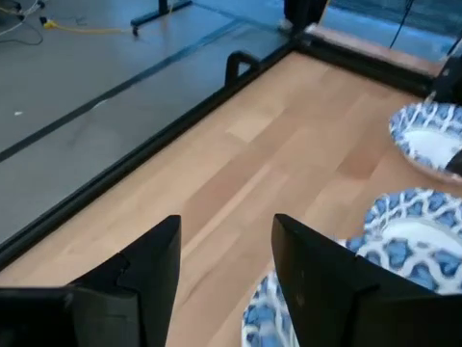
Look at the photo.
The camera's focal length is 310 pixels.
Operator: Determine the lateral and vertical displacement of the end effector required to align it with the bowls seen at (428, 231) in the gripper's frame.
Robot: right: 11.4 inches, then down: 5.9 inches
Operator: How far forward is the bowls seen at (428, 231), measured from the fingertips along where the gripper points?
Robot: 10.3 inches
